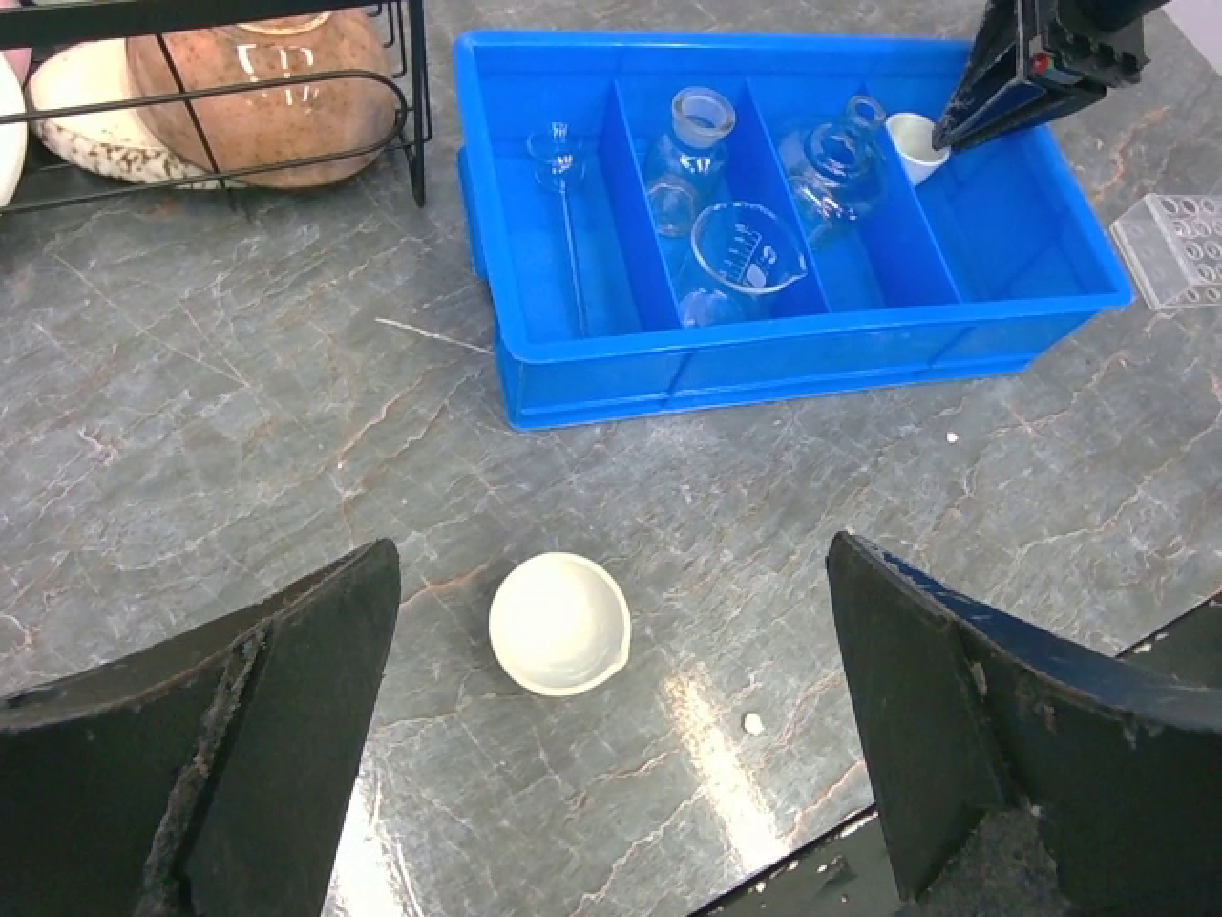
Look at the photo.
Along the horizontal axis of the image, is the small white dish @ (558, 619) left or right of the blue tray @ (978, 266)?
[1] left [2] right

1

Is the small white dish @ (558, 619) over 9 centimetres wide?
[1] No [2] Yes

1

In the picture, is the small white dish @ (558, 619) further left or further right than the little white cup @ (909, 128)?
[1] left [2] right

1

